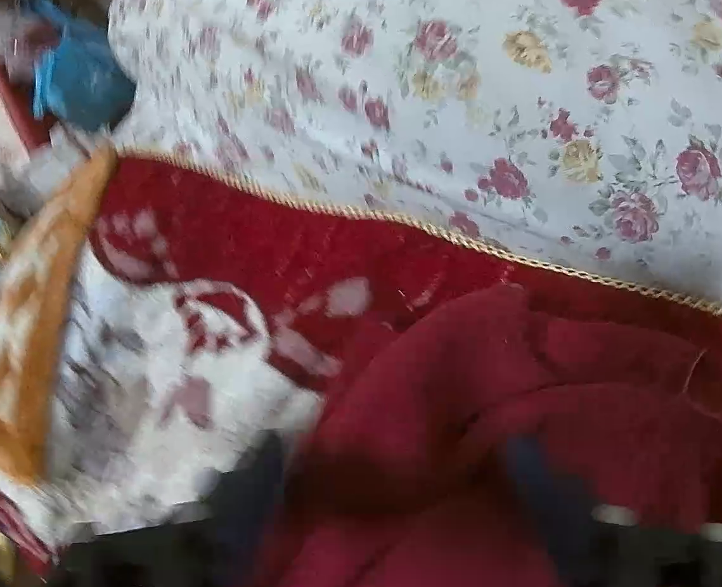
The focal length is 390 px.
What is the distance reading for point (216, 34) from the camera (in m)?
0.308

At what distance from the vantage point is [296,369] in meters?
0.228

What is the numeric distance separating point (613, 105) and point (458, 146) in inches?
3.81

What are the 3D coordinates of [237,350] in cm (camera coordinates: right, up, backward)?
(-9.4, -4.1, -28.3)

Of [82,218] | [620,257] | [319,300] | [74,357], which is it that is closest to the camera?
[620,257]

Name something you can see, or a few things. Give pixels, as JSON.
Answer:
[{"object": "blue bag", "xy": [77, 86]}]

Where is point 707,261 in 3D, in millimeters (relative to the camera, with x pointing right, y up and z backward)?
(185, 24, -148)

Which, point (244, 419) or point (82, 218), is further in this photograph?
point (82, 218)

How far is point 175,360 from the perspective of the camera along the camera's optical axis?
317 millimetres

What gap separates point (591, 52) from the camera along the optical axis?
0.142 m

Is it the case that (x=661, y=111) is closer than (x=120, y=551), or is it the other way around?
(x=120, y=551)

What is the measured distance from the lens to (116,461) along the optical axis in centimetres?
27.3

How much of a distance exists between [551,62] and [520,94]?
2.6 centimetres

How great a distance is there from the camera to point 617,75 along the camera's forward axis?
13.9 centimetres

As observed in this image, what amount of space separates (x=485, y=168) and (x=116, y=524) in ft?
1.247

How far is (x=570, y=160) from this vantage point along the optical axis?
0.179m

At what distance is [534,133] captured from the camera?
185 millimetres

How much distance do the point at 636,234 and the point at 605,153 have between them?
4.9 cm
